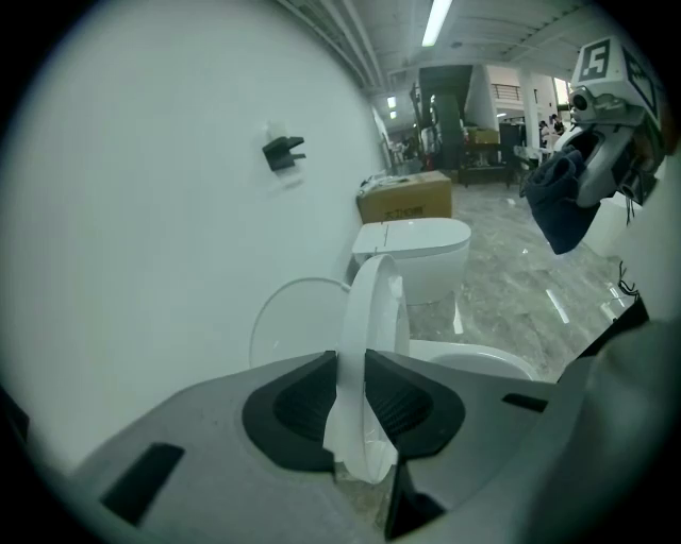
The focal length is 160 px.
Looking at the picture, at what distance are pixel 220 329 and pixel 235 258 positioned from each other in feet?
0.67

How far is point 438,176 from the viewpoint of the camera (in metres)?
1.20

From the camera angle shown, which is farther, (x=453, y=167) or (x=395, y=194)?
(x=453, y=167)

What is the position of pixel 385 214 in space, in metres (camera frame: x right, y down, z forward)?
(0.361, -0.530, 1.382)

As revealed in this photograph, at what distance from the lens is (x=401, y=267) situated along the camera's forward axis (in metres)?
0.86

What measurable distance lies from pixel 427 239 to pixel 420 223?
0.684 feet

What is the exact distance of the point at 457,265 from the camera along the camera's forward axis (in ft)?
2.67

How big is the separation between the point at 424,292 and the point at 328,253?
2.137ft

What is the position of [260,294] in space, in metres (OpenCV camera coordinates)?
(-0.277, 0.073, 0.482)

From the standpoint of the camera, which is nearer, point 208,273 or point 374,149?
point 208,273

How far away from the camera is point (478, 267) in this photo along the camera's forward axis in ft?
3.65

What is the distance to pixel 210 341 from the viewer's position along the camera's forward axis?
0.32 meters

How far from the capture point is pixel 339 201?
42.50 inches

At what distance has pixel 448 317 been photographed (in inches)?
35.87

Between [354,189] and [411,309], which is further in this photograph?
[354,189]

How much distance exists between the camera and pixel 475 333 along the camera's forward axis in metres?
0.77

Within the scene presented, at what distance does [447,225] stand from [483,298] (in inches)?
22.60
